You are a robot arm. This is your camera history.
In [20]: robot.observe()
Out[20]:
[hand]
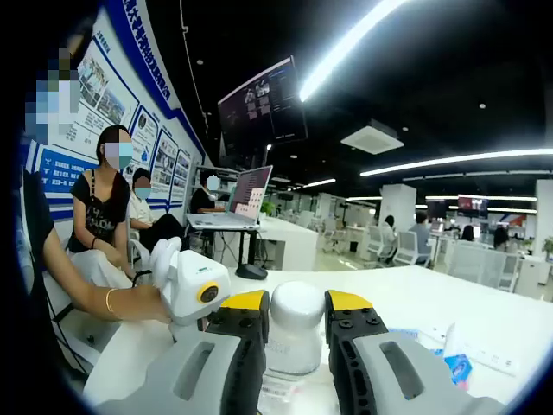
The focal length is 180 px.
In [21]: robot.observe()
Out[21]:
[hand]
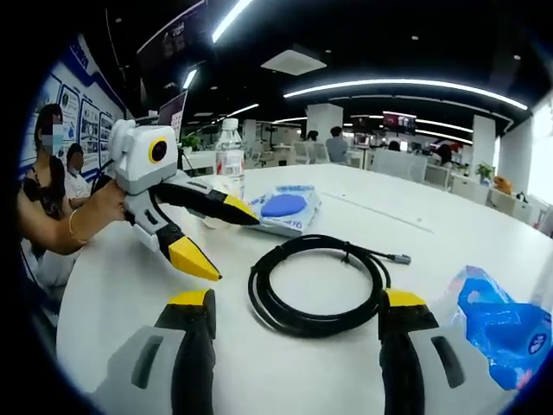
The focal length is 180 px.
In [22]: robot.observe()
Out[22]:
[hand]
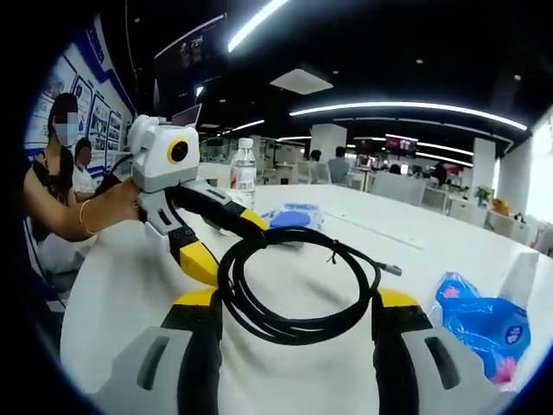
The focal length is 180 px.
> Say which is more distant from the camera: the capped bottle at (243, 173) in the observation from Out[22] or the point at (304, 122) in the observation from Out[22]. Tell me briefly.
It's the point at (304, 122) in the observation from Out[22].
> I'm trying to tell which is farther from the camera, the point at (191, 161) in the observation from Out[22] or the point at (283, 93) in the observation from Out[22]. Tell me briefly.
The point at (283, 93) in the observation from Out[22] is farther.
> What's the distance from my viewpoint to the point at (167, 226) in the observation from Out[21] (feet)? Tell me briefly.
Close to 0.4 feet.
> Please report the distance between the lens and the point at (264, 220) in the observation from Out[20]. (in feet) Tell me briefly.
Looks like 9.1 feet.
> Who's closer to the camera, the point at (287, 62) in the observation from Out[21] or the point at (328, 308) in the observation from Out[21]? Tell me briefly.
The point at (328, 308) in the observation from Out[21] is closer to the camera.
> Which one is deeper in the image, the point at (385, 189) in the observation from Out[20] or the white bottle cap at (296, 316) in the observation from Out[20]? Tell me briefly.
The point at (385, 189) in the observation from Out[20] is further away.
